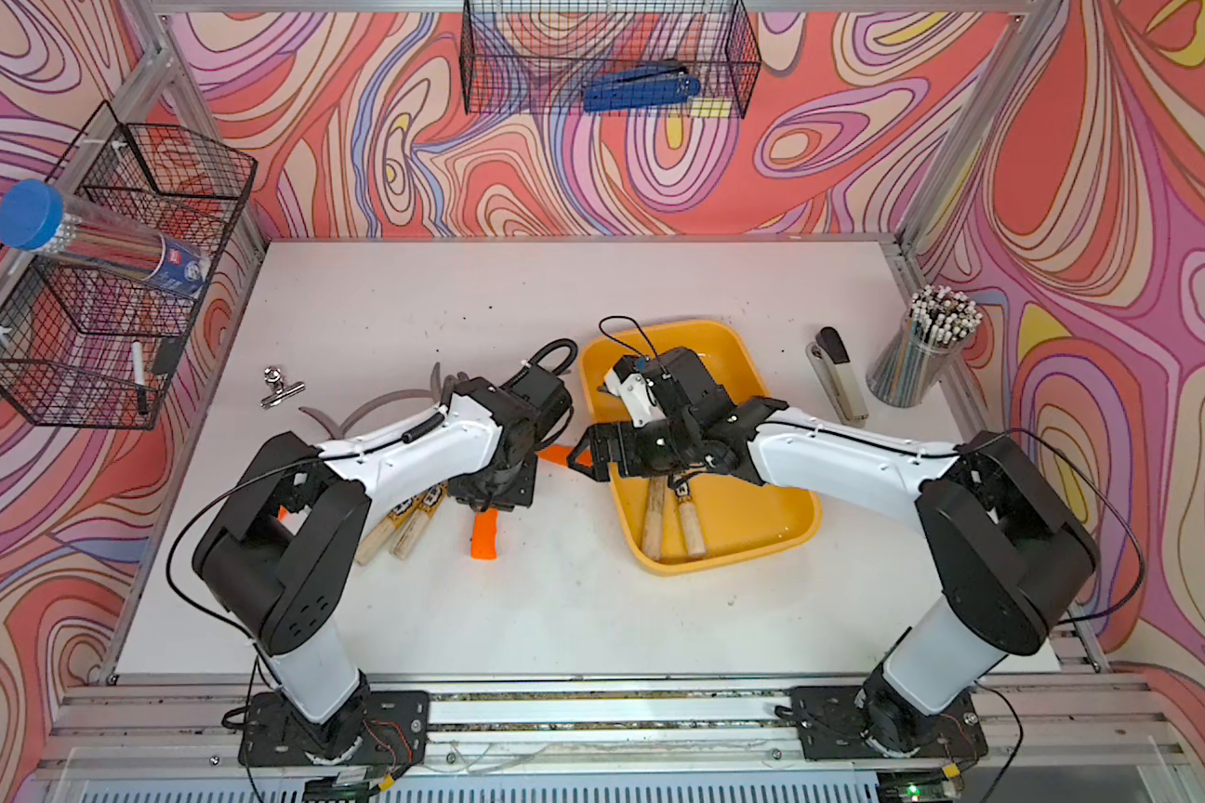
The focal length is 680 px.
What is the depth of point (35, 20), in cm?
73.7
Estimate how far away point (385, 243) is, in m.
1.281
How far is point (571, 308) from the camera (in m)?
1.127
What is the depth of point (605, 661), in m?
0.799
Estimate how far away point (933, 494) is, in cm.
48.0
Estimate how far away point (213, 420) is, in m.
0.998
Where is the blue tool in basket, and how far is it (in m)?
(674, 82), 0.881 m
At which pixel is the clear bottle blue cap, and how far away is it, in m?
(33, 217), 0.634 m
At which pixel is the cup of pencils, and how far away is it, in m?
(938, 320), 0.882 m
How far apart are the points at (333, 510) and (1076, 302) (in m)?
0.923
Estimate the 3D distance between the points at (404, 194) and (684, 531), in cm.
72.1
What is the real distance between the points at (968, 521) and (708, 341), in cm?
56.2
